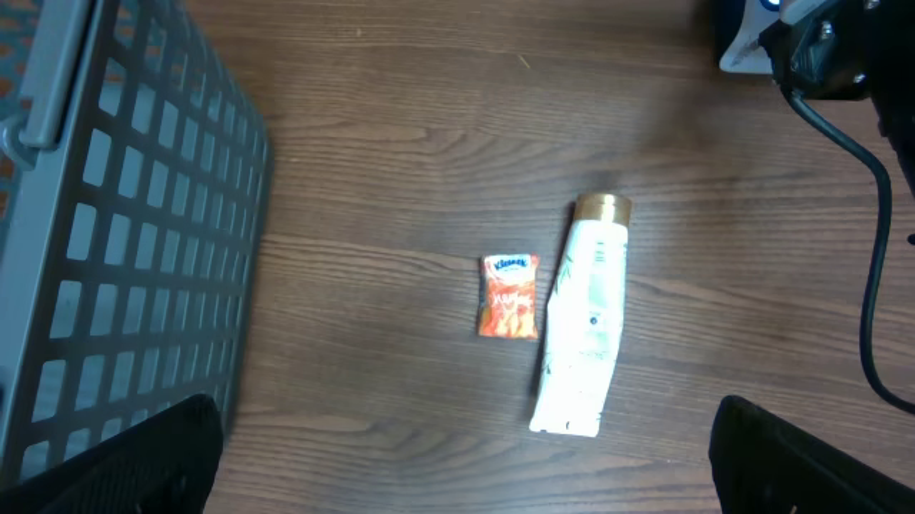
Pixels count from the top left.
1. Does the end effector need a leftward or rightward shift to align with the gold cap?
Right
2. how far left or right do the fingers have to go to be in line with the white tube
11.2 centimetres to the right
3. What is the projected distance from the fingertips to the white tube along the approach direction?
About 27.5 centimetres
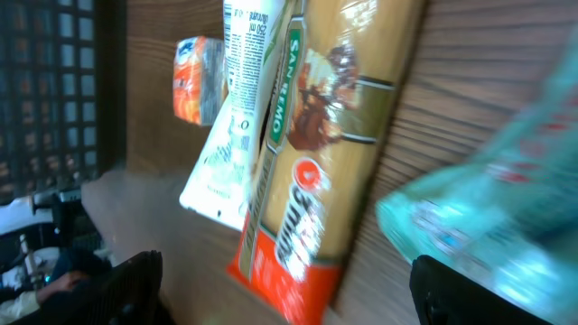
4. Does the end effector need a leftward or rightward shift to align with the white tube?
Left
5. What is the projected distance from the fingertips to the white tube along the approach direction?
About 13.4 centimetres
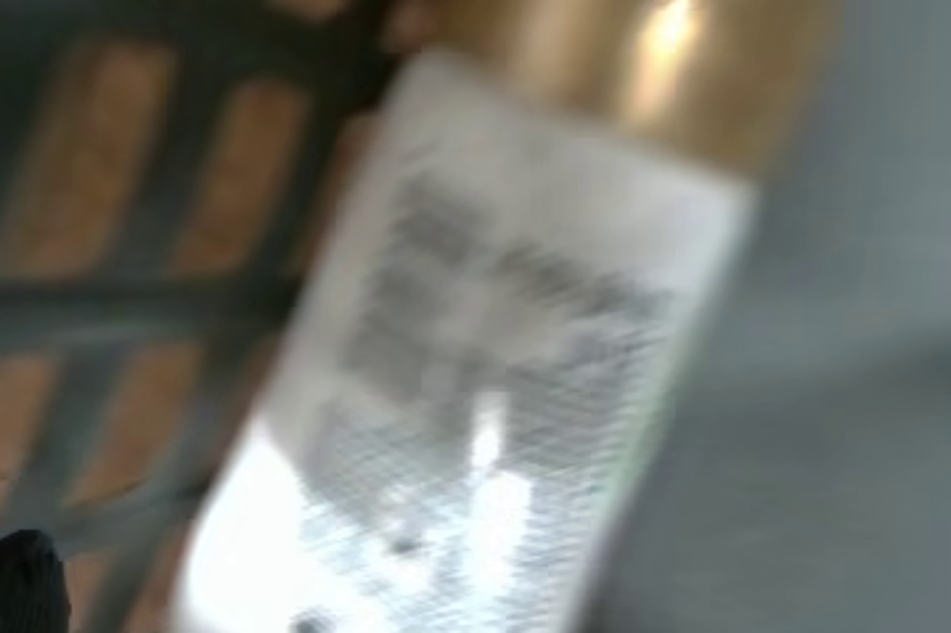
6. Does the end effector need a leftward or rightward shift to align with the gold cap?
Right
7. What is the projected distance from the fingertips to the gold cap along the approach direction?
About 3.9 centimetres
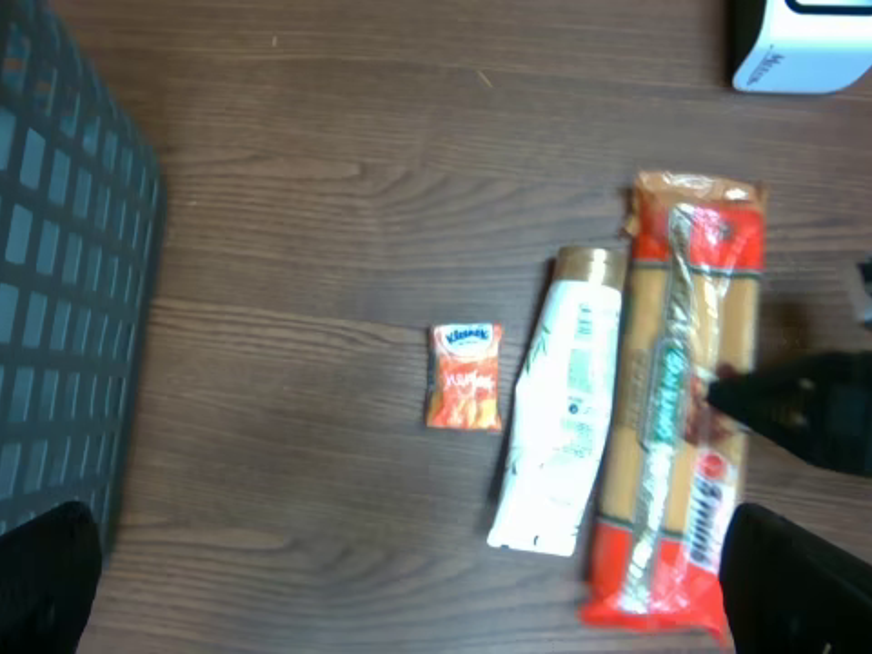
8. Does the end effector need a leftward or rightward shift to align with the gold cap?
Right
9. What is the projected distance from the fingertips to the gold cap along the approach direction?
About 31.5 centimetres
